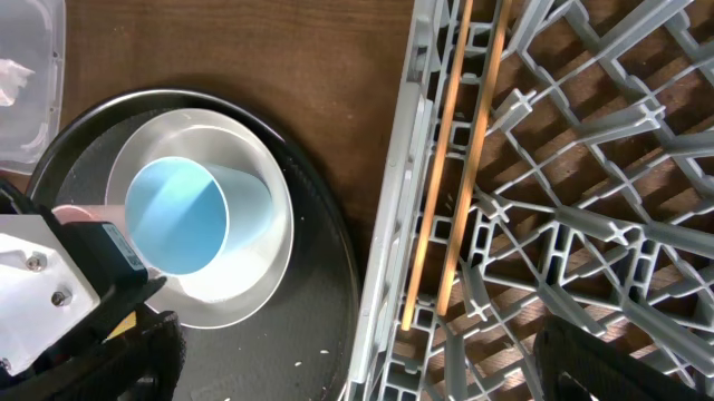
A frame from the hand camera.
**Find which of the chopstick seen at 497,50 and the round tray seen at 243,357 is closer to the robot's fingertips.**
The chopstick.

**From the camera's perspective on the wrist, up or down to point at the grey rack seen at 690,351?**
Down.

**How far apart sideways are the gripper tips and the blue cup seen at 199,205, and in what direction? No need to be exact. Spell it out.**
Left by five inches.

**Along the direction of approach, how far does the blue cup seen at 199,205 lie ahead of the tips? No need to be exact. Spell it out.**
Seven inches.

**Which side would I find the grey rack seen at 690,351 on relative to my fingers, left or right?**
Right.

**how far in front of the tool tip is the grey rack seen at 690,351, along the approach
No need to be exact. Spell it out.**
Two inches.

